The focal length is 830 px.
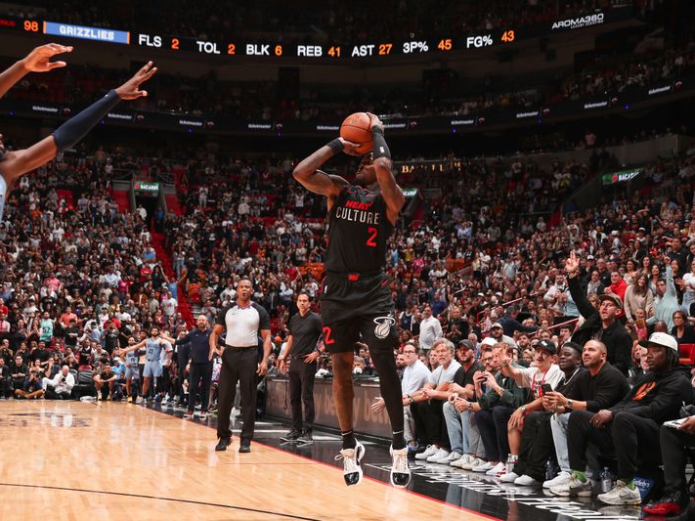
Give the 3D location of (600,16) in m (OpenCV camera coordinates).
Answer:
(9.39, -9.07, 31.04)

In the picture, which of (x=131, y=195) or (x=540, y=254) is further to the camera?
(x=131, y=195)

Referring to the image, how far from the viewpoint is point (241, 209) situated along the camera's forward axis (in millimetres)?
32422

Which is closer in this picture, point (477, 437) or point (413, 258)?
point (477, 437)

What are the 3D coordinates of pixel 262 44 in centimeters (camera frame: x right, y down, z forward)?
(-371, -943, 3621)

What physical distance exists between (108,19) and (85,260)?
617 inches

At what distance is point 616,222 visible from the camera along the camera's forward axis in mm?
22450

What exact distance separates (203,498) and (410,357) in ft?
14.0

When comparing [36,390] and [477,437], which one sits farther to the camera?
[36,390]

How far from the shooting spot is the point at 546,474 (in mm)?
8006

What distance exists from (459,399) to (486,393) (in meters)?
0.39

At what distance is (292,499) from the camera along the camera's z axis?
261 inches

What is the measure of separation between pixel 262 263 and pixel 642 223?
40.9 ft

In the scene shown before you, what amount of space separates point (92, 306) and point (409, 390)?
50.9 ft

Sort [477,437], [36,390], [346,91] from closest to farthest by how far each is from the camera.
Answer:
1. [477,437]
2. [36,390]
3. [346,91]

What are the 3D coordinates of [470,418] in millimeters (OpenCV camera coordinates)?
(1338, 1722, 9069)

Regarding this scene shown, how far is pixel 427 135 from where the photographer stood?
125ft

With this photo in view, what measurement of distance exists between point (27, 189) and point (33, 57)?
86.1 feet

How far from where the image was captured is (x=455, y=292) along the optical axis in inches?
886

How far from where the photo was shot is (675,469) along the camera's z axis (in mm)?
6479

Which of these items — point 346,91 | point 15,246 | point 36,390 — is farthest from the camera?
point 346,91

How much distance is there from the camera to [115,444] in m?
10.4

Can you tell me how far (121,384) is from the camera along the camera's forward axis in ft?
68.5
